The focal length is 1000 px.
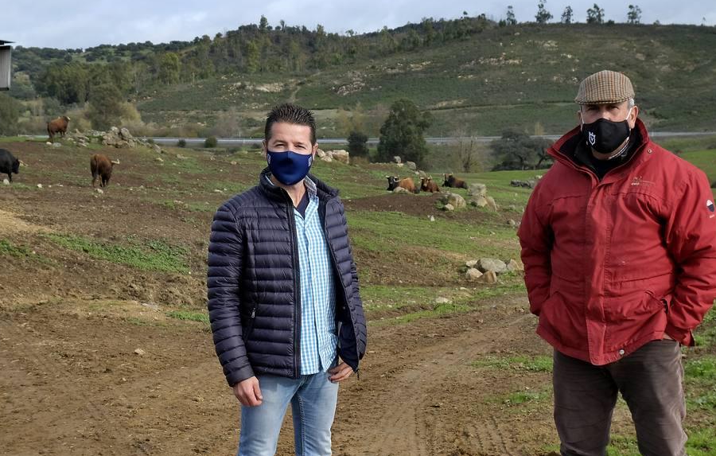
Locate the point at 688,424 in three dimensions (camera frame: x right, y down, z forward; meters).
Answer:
(2.55, 1.52, 7.73)

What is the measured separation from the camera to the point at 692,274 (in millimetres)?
4271

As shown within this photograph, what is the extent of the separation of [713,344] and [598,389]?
669 centimetres

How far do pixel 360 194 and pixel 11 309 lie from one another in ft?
59.6

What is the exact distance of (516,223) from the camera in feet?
89.1

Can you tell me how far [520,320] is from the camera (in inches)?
547

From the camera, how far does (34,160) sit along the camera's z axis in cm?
2870

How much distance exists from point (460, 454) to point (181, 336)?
5.61m

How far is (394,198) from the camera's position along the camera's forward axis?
28.3 metres

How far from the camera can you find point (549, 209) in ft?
14.7

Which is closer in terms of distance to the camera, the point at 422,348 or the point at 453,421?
the point at 453,421

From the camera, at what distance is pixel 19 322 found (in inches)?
471

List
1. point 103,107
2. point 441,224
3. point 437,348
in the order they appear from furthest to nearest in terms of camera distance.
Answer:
1. point 103,107
2. point 441,224
3. point 437,348

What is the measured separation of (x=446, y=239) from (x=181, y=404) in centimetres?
1453

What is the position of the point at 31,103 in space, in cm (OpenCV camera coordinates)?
(-2482, -943, 7548)

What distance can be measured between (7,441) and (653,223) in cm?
530

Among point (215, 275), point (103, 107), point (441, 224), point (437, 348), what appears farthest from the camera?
point (103, 107)

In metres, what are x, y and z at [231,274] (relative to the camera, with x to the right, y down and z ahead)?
(-0.53, 0.19, 4.12)

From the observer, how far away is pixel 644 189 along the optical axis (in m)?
4.25

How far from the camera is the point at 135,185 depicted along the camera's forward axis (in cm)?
2672

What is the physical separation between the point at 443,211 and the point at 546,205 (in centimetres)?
2230

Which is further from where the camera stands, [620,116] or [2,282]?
[2,282]

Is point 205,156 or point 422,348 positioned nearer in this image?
point 422,348
